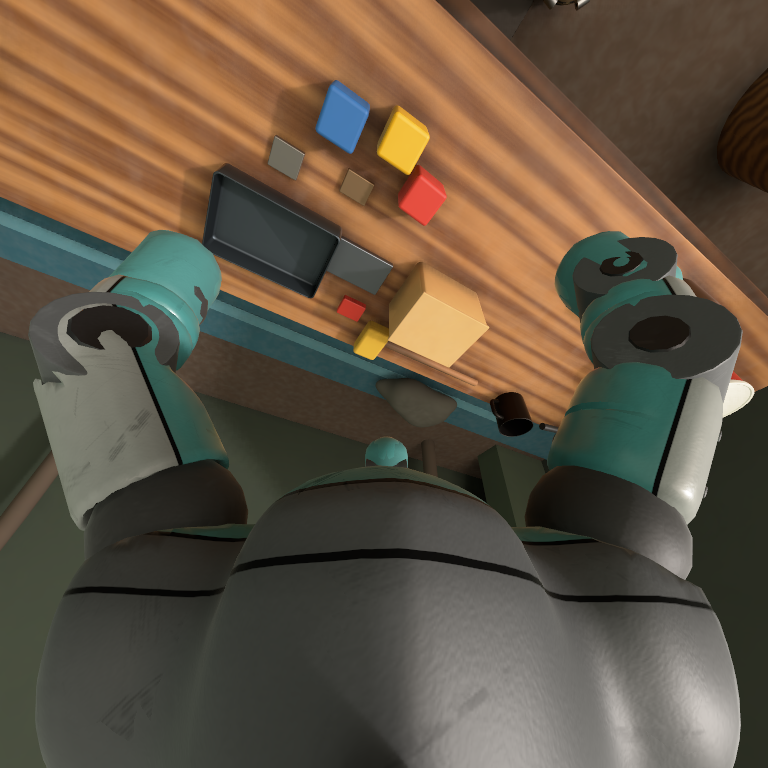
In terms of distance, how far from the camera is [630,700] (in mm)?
37

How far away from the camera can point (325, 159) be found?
54.3 centimetres

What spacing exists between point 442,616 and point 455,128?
0.649 meters

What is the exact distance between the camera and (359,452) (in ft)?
9.531

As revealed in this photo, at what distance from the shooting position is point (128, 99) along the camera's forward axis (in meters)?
0.488

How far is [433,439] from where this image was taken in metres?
2.937

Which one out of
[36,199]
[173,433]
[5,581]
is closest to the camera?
[173,433]

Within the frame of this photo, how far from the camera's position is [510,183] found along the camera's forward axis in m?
0.566

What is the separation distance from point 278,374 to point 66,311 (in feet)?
7.745

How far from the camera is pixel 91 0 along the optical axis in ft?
1.367

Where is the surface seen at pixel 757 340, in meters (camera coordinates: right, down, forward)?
(0.944, -0.110, 0.823)

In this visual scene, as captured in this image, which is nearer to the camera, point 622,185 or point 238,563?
point 238,563

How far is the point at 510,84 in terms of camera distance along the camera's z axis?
47.2cm

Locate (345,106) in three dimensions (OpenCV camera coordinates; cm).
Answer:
(-5.3, -38.0, 44.6)

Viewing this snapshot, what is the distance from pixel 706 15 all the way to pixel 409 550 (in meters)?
1.882

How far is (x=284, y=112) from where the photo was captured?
49.8cm

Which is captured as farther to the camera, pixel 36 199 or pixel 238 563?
pixel 36 199

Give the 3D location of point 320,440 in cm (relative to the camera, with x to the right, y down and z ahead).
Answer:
(-54.1, 48.1, 277.3)

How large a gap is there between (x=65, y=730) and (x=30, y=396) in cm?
280.4

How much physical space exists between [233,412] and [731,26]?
10.030 feet

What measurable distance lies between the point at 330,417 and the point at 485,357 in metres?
1.991

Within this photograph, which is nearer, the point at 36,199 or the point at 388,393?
the point at 36,199

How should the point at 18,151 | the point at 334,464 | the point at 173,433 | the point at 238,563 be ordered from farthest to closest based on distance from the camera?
the point at 334,464, the point at 18,151, the point at 173,433, the point at 238,563
